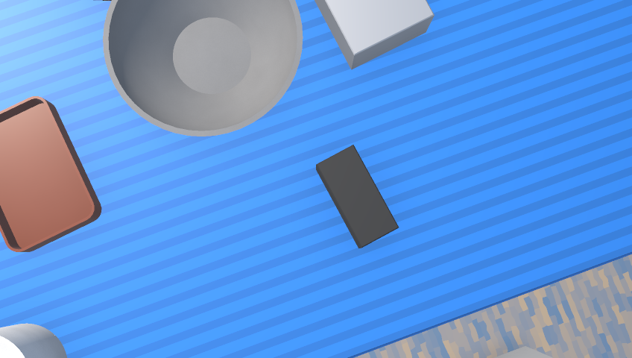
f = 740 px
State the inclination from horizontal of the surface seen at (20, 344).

90 degrees

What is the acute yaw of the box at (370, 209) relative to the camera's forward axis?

29 degrees

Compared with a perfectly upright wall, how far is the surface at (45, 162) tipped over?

90 degrees

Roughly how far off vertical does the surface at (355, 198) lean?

90 degrees

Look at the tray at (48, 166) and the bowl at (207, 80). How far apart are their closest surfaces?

6.5 cm

